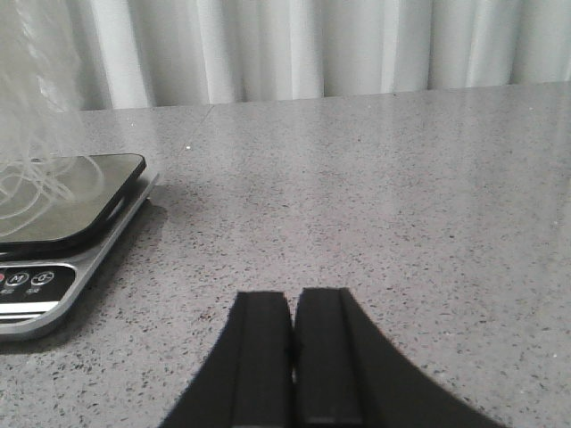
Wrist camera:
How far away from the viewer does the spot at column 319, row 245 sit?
~30.6 centimetres.
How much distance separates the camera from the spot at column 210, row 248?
~31.2 centimetres.
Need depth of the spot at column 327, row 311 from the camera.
~9.9 centimetres.
